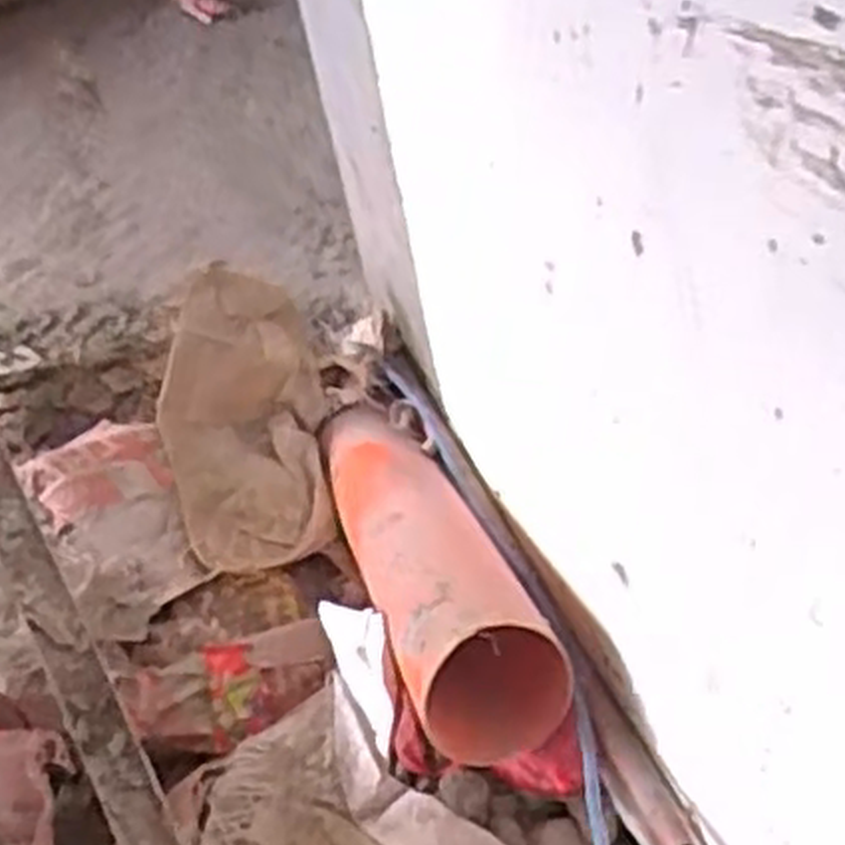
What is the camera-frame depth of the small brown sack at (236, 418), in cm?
109.6
